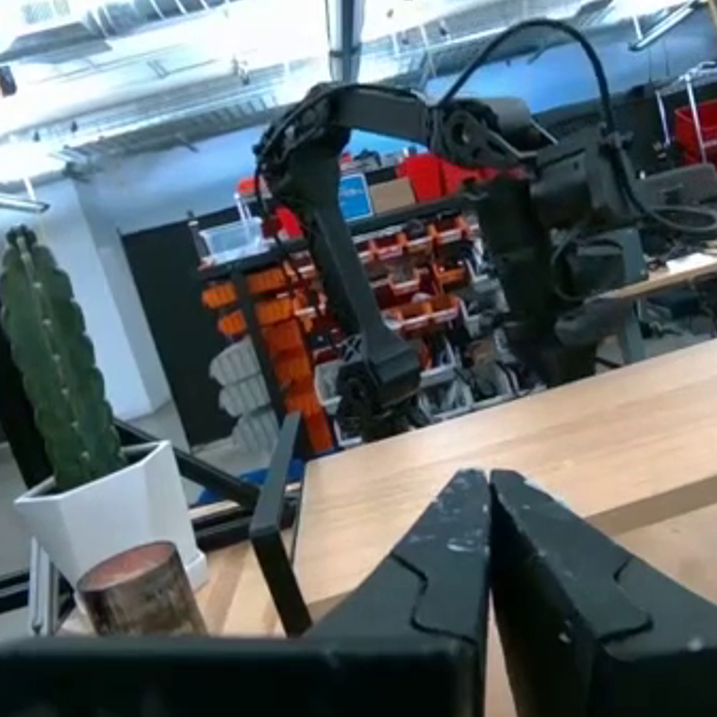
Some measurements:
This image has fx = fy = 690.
1. Give me the longest visible dimension of the cactus. Tell me briefly.
My estimate is 23.7 cm.
